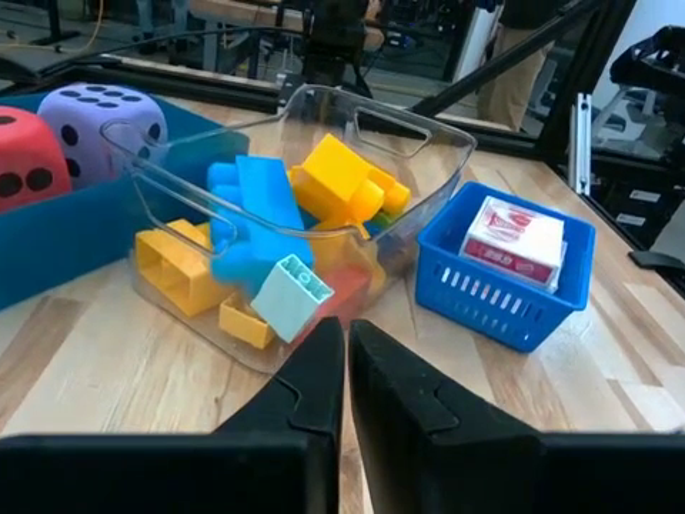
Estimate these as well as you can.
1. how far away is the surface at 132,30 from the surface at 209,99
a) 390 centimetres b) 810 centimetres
a
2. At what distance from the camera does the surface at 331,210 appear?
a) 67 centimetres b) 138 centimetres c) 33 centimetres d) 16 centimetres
c
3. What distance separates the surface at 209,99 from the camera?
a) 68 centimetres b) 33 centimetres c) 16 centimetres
a
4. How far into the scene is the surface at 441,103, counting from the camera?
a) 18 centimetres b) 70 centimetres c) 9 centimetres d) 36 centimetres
b
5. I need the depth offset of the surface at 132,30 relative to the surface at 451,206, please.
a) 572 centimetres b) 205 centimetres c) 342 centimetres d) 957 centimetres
c
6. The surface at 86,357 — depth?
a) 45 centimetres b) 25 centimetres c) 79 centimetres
b
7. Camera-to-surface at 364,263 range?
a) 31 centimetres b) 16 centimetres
a
